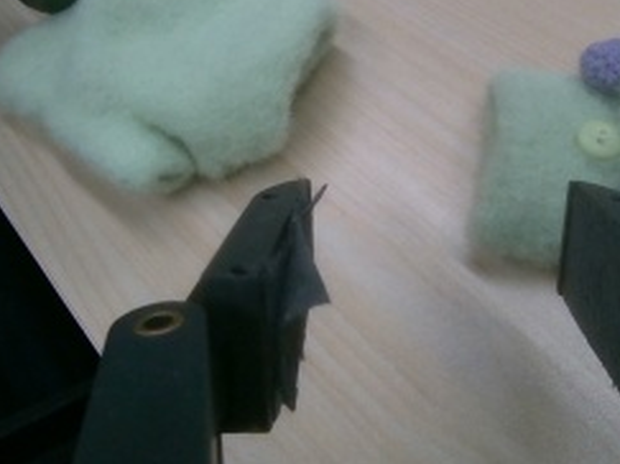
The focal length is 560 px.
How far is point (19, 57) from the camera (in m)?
0.188
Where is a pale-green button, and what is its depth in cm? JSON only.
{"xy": [600, 138], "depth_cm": 14.1}
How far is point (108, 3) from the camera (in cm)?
18.0
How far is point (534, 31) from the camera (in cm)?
18.5
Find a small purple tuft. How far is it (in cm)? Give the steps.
Location: (608, 59)
Opposite edges: (607, 39), (607, 93)
Size in the image = 93 − 39 = 54 px
Physical size ≈ 1.5 cm
Depth = focal length × physical size ÷ size in the image = 560 × 1.5 ÷ 54 = 15.6 cm
